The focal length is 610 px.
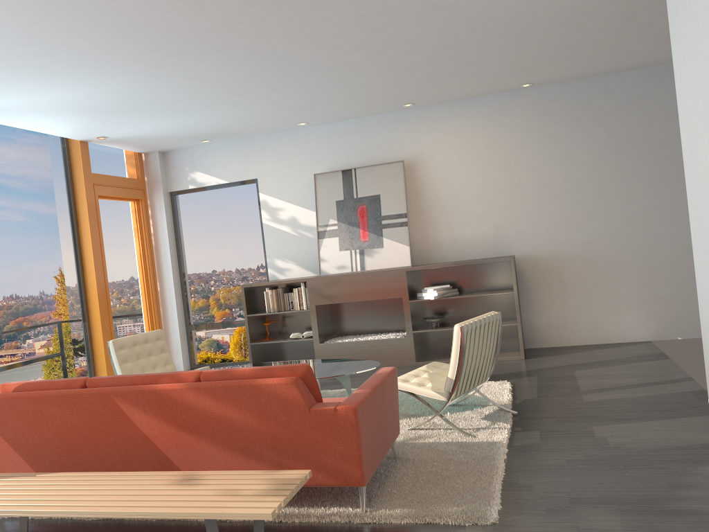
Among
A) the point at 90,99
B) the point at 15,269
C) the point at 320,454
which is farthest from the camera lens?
the point at 15,269

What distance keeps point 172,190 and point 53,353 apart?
2857 millimetres

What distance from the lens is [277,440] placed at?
3.27 meters

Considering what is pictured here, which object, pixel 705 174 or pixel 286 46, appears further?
pixel 286 46

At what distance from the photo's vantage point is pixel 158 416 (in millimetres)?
3426

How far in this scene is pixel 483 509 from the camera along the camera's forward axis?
3124 millimetres

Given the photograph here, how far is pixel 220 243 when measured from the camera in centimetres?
871

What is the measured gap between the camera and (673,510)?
2.96 m

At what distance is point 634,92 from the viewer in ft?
23.3

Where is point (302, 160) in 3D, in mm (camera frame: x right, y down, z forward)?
(-702, -1346, 8244)

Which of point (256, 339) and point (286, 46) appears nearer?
point (286, 46)

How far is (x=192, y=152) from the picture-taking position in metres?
8.69

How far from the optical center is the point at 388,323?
288 inches

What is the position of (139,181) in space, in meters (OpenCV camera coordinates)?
(-3.01, -1.11, 8.59)

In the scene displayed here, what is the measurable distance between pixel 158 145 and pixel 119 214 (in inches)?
41.8

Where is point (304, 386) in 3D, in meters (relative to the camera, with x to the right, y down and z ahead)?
(-0.26, 0.66, 3.23)

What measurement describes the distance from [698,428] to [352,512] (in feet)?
7.96

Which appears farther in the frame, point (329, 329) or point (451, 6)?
point (329, 329)

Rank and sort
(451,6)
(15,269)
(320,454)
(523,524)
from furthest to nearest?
(15,269)
(451,6)
(320,454)
(523,524)

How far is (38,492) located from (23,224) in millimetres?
4423

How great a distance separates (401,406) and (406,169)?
3.57 m

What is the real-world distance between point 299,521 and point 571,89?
5982 mm

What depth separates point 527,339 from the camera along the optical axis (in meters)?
7.54
